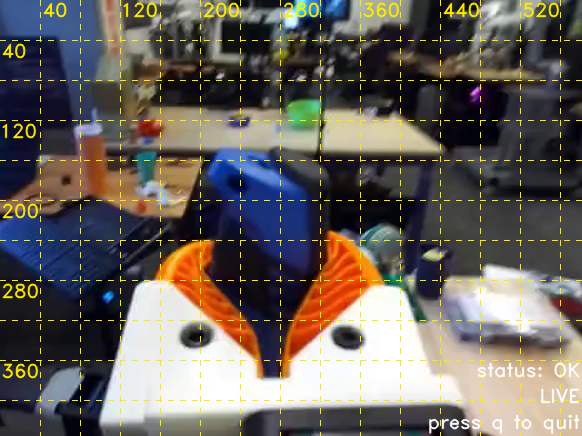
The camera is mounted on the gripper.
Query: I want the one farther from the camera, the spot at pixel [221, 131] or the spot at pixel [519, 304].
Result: spot at pixel [221, 131]
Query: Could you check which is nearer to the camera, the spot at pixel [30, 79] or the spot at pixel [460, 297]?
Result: spot at pixel [460, 297]
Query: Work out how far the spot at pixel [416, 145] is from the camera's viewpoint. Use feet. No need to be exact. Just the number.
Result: 8
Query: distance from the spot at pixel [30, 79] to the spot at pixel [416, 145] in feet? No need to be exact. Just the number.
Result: 6
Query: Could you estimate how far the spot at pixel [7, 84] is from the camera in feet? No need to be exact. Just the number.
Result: 5
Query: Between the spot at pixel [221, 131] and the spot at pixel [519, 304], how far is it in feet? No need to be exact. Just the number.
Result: 6
